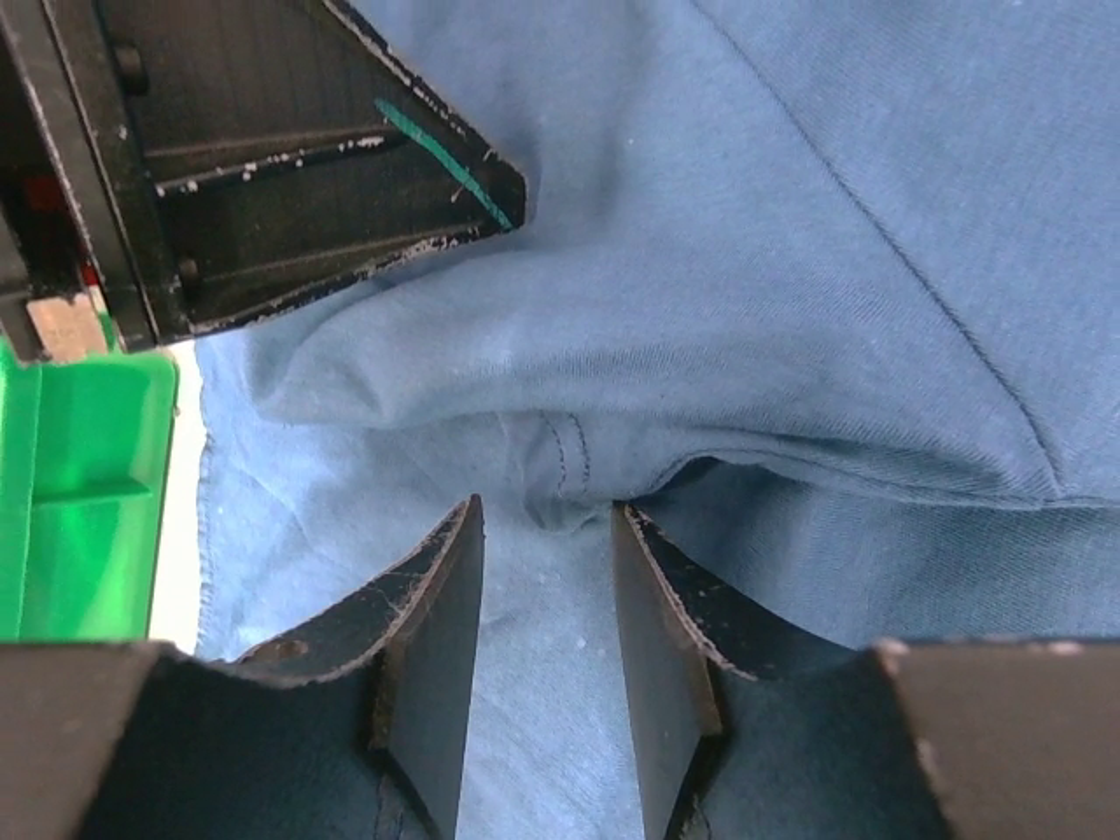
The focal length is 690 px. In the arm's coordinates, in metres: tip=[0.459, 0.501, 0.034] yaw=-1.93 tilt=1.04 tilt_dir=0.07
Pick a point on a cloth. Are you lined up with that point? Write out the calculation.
Cloth: pixel (798, 310)
Going straight down, the gripper lands at: (559, 515)
Error right in the picture ≈ 0.057 m
Error up in the picture ≈ 0.037 m
Picture right, in the arm's axes = (cos(yaw), sin(yaw)) = (cos(-1.93), sin(-1.93)) = (-0.352, -0.936)
Picture up, in the arm's axes = (-sin(yaw), cos(yaw)) = (0.936, -0.352)
Move = error right × picture right + error up × picture up = 0.057 × (-0.352, -0.936) + 0.037 × (0.936, -0.352) = (0.015, -0.066) m
Goal = tip + move = (0.459, 0.501) + (0.015, -0.066) = (0.474, 0.435) m
Length of the move = √(0.015² + (-0.066)²) = 0.068 m
Lined up (within 0.02 m)? 0.068 ≥ 0.02, so no
